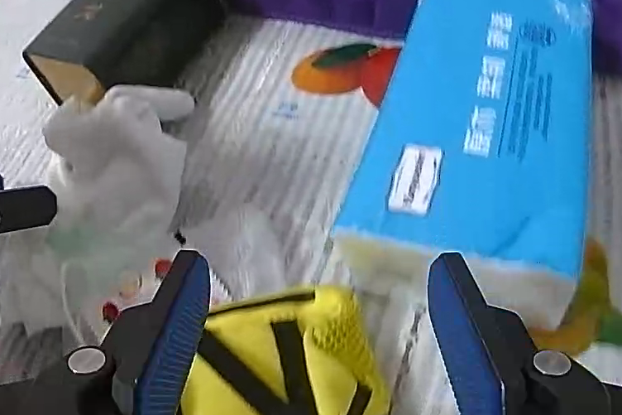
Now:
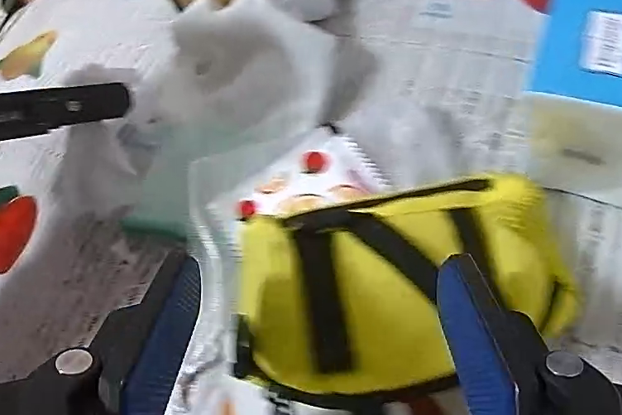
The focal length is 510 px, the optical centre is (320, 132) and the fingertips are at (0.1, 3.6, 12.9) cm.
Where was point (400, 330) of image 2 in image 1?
out of view
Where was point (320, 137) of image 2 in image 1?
[169, 245]
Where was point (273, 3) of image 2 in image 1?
[130, 111]
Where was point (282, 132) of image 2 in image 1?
[137, 237]
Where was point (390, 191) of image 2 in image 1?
[227, 302]
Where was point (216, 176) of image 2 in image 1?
[82, 279]
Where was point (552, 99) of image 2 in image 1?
[355, 237]
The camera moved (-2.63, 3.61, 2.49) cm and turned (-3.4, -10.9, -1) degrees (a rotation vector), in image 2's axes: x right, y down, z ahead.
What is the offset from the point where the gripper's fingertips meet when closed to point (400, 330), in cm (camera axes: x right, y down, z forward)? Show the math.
In image 1: out of view, so can't triangulate
Depth by eye: about 13.1 cm
Right of the camera: about 2.2 cm
Down from the camera: about 5.4 cm
From the fingertips = (right, down, depth) - fingertips = (2.2, 5.4, 13.1) - (0.1, 3.6, 12.9) = (2.1, 1.8, 0.2) cm
Between the fingers? maybe
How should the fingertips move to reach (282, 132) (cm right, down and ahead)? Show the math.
In image 1: (137, 237)
Lens distortion: too large to triangulate
Depth by eye: about 23.4 cm
Right of the camera = (x - centre x) * depth / focal length = (282 - 320) * 23.4 / 510 = -1.7 cm
Down from the camera = (y - centre y) * depth / focal length = (132 - 132) * 23.4 / 510 = 0.0 cm
From the fingertips = (right, down, depth) - fingertips = (-1.7, 0.0, 23.4) - (0.1, 3.6, 12.9) = (-1.8, -3.6, 10.5) cm
Between the fingers? no
